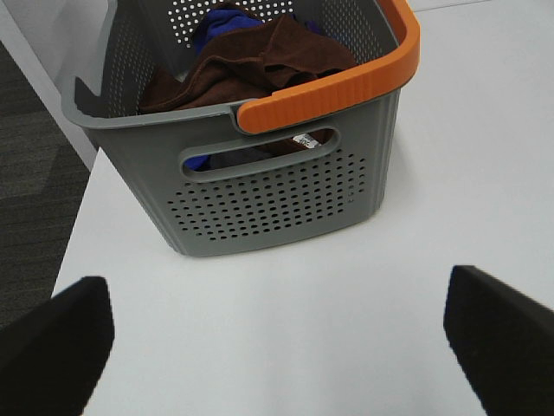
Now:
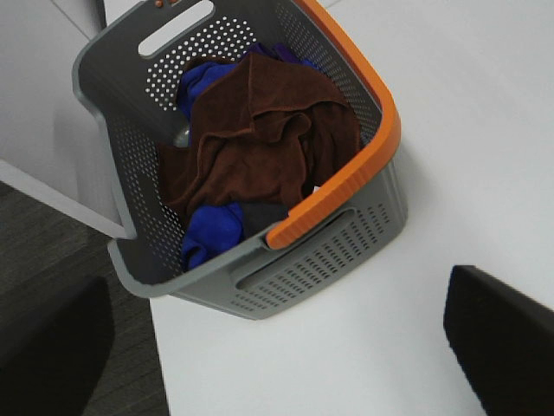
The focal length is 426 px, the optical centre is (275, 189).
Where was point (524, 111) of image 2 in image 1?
[526, 153]
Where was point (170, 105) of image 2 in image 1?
[186, 40]
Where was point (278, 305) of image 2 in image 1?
[214, 241]
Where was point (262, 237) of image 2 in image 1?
[234, 108]
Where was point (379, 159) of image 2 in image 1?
[385, 80]
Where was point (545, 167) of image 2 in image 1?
[533, 205]
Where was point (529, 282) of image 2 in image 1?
hidden
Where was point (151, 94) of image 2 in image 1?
[172, 19]
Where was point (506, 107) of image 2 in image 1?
[510, 145]
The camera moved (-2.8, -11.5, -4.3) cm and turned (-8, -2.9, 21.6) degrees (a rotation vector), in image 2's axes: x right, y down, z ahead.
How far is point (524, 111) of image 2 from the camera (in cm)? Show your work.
Same point in image 1: (526, 153)
Lens distortion: small
With the camera's turn undone = (526, 153) rotated by (8, 2.9, -21.6) degrees = (521, -10)
Shift in y = -10 - 111 = -121 px
Pixels from centre = -10 - 189 = -199 px
Depth = (focal length * move down - pixels from centre * move ahead) / shift = (426 * (-11.5) - (-199) * (-4.3)) / (-121) = (-4899 - 855.7) / (-121) = -5754.7 / (-121) = 47.6 cm
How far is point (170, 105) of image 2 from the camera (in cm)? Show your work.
Same point in image 1: (186, 40)
Lens distortion: small
With the camera's turn undone = (186, 40) rotated by (8, 2.9, -21.6) degrees = (142, 15)
Shift in y = 15 - 105 = -90 px
Pixels from centre = 15 - 189 = -174 px
Depth = (focal length * move down - pixels from centre * move ahead) / shift = (426 * (-11.5) - (-174) * (-4.3)) / (-90) = (-4899 - 748.2) / (-90) = -5647.2 / (-90) = 62.7 cm
